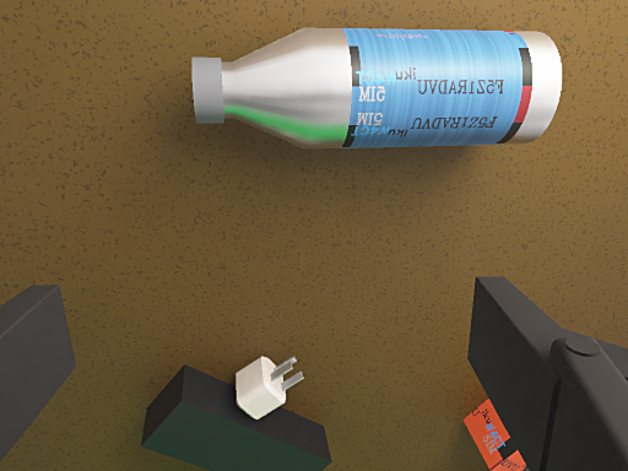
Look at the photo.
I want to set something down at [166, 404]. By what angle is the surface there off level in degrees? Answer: 90
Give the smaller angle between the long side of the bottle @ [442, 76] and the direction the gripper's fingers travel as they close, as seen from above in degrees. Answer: 3
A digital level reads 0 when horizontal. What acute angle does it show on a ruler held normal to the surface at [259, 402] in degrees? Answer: 89
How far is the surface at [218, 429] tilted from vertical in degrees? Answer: 90
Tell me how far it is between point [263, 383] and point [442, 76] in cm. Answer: 22.2
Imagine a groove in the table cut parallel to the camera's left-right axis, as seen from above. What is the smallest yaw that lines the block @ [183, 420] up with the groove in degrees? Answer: 40
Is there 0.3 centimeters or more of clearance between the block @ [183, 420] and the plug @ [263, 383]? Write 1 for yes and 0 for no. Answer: 1
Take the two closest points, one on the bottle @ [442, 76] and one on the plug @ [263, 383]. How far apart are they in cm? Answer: 15.8
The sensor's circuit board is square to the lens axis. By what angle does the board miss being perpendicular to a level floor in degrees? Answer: 59
